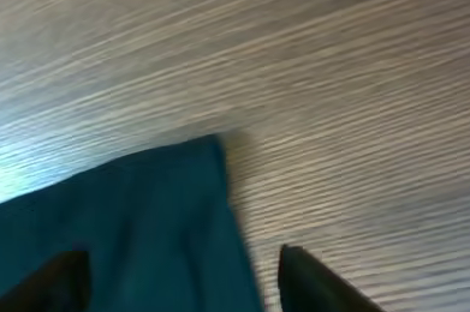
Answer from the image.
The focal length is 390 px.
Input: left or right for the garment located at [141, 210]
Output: Should be left.
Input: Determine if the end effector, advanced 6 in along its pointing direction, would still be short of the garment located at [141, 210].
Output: No.
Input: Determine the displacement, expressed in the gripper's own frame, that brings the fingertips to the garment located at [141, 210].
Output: You'd move 0.8 in left, 1.9 in down and 3.3 in forward.
